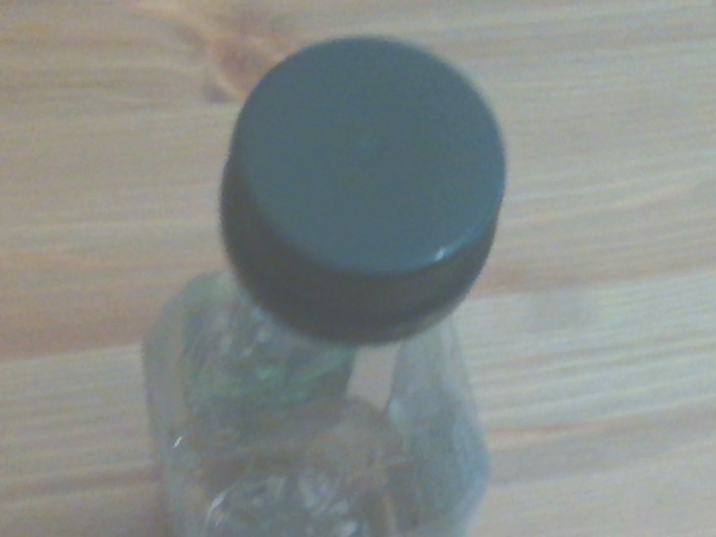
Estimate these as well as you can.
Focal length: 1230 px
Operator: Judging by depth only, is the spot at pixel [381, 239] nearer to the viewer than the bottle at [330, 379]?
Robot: Yes
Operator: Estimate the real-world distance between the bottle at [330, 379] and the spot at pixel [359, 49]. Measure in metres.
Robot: 0.054
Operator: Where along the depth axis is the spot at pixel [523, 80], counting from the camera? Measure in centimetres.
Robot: 42.8
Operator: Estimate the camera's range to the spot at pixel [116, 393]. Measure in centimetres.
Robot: 35.6
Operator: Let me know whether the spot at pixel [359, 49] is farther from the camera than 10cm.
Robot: Yes
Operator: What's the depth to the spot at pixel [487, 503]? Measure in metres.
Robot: 0.353
